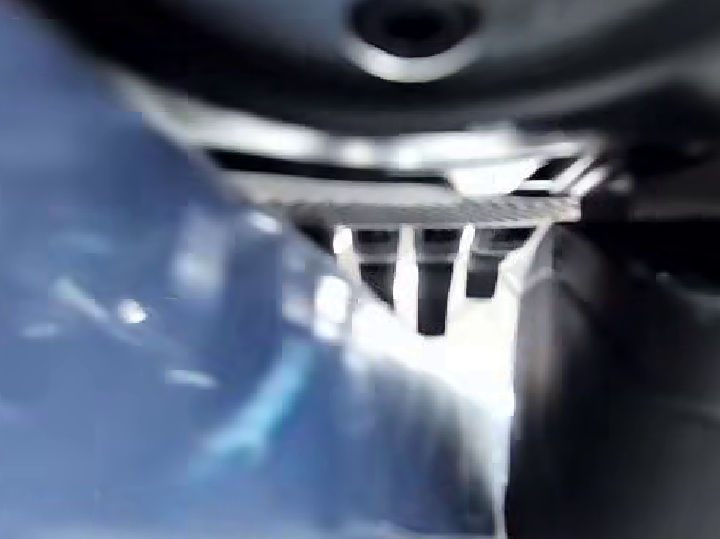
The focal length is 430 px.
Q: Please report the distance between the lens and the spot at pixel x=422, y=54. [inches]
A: 1.5 inches
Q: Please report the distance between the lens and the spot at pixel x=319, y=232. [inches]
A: 3.3 inches
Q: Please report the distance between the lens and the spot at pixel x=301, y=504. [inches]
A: 2.4 inches
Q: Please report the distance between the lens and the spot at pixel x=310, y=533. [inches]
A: 2.3 inches
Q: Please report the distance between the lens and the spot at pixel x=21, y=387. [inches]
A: 2.5 inches
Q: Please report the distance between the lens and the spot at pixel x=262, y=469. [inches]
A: 2.4 inches
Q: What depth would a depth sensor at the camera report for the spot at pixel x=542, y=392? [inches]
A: 1.9 inches
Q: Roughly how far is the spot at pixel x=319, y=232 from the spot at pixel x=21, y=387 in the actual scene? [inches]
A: 2.0 inches
